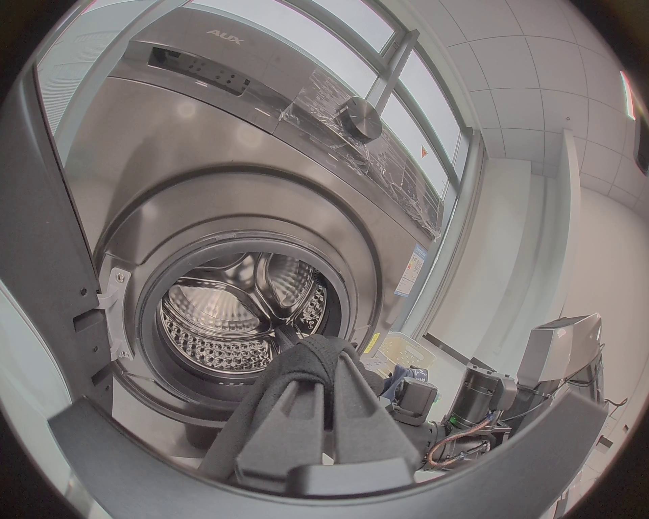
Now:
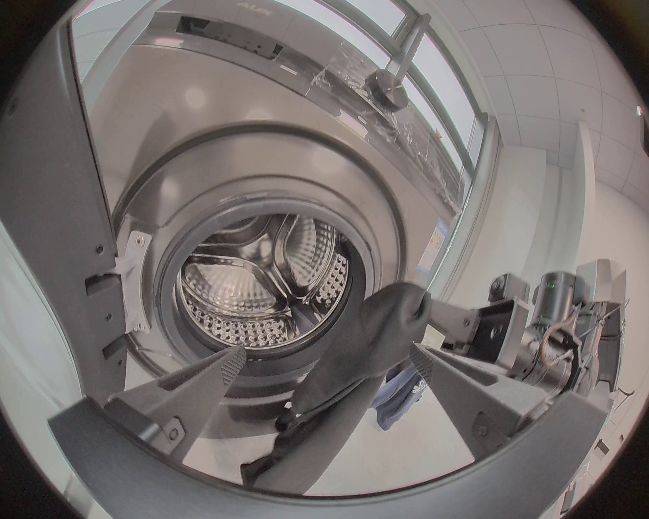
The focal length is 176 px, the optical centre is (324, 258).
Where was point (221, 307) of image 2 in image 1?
[205, 328]
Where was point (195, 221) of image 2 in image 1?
[171, 259]
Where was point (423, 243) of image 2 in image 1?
[400, 269]
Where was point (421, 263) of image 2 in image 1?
[399, 288]
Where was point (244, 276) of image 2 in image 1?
[227, 298]
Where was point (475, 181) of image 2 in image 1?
[460, 194]
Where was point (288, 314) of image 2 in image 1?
[272, 335]
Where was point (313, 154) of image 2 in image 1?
[285, 192]
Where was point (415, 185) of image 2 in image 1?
[390, 215]
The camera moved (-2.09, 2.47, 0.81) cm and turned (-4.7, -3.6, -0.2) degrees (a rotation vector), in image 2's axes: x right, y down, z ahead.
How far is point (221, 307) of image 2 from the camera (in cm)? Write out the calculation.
In image 1: (205, 328)
Lens distortion: too large to triangulate
Depth ≈ 46.7 cm
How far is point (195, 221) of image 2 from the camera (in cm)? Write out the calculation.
In image 1: (171, 259)
Lens distortion: too large to triangulate
Depth ≈ 14.5 cm
